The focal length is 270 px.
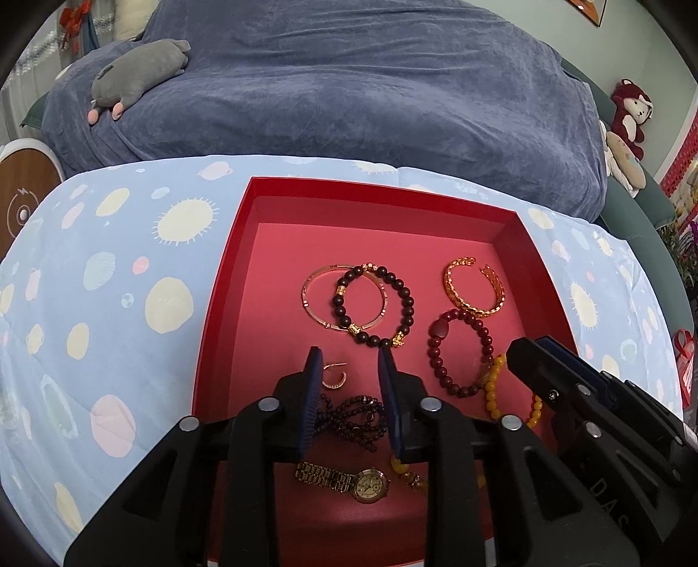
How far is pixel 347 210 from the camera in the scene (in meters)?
0.217

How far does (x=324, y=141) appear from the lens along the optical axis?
626 mm

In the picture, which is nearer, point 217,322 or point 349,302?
point 217,322

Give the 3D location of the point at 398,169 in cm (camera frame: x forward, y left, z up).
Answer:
(31.4, -6.2, 14.3)

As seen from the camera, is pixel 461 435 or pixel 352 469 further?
pixel 352 469

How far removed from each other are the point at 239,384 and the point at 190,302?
0.246 ft

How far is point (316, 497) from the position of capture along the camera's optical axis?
0.387 ft

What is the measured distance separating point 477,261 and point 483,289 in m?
0.032

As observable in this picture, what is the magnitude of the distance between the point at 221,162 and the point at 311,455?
0.318m

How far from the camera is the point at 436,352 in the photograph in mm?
176

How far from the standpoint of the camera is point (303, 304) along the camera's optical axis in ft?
0.609

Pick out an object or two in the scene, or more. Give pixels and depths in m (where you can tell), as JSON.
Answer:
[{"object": "tangled dark garnet bead strand", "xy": [349, 417]}, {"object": "pale blue planet-print cloth", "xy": [109, 262]}, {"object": "small rose-gold open ring", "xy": [335, 376]}, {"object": "shallow red cardboard box", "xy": [521, 251], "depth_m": 0.212}, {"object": "gold-link wristwatch", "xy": [349, 479], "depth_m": 0.121}]

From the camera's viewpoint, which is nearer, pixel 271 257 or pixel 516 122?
pixel 271 257

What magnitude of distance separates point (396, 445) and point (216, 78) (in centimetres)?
100.6

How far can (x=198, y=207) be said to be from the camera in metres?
0.230

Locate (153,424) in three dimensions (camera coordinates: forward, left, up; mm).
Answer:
(122, 128, -92)

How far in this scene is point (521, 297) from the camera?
0.209 meters

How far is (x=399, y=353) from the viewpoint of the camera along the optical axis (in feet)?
0.586
